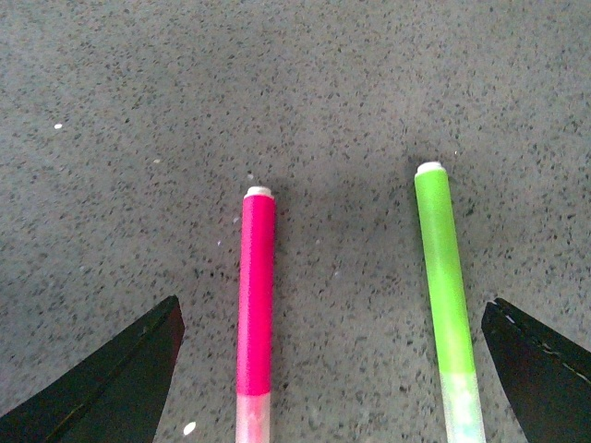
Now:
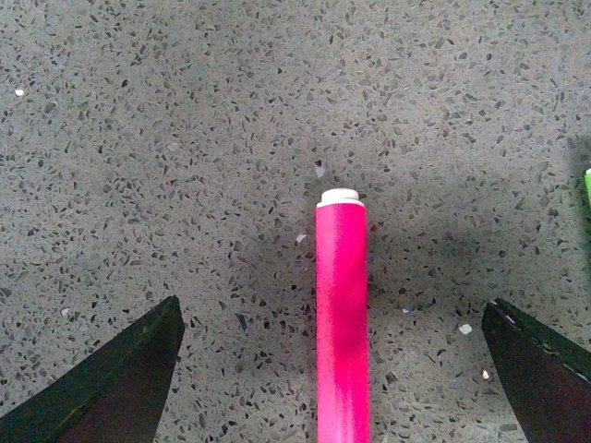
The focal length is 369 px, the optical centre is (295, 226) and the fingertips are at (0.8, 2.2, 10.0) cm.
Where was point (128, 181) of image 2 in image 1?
[127, 183]
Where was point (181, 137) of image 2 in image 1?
[162, 155]
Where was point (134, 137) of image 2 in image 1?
[132, 155]
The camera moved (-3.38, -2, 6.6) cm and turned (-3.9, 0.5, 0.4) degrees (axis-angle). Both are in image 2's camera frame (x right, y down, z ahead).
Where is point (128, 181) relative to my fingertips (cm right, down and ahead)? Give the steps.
Match in image 1: (127, 183)
Lens distortion: small
Without the rotation = (127, 183) rotated by (3.9, -0.5, -0.4) degrees = (121, 158)
Disparity in y = 158 - 181 = -23 px
Pixels from centre = 158 - 226 = -68 px
Depth = (focal length * move down - pixels from centre * move ahead) / disparity = (369 * (-2) - (-68) * 6.6) / (-23) = (-738 - (-448.8)) / (-23) = -289.2 / (-23) = 12.6 cm
Right of the camera = (x - centre x) * depth / focal length = (128 - 295) * 12.6 / 369 = -5.7 cm
Down from the camera = (y - centre y) * depth / focal length = (181 - 226) * 12.6 / 369 = -1.5 cm
From the fingertips = (right, down, depth) - fingertips = (-5.7, -1.5, 12.6) - (0.8, 2.2, 10.0) = (-6.5, -3.7, 2.6) cm
Is that point where the fingertips would close? no
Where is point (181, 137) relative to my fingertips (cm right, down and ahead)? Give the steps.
Match in image 1: (162, 155)
Lens distortion: small
Without the rotation = (162, 155) rotated by (3.9, -0.5, -0.4) degrees = (156, 129)
Disparity in x = 156 - 181 = -25 px
Pixels from centre = 156 - 295 = -139 px
Depth = (focal length * move right - pixels from centre * move ahead) / disparity = (369 * (-3.38) - (-139) * 6.6) / (-25) = (-1247.22 - (-917.4)) / (-25) = -329.82 / (-25) = 13.2 cm
Right of the camera = (x - centre x) * depth / focal length = (181 - 295) * 13.2 / 369 = -4.1 cm
Down from the camera = (y - centre y) * depth / focal length = (137 - 226) * 13.2 / 369 = -3.2 cm
From the fingertips = (right, down, depth) - fingertips = (-4.1, -3.2, 13.2) - (0.8, 2.2, 10.0) = (-4.9, -5.4, 3.2) cm
Is that point where the fingertips would close? no
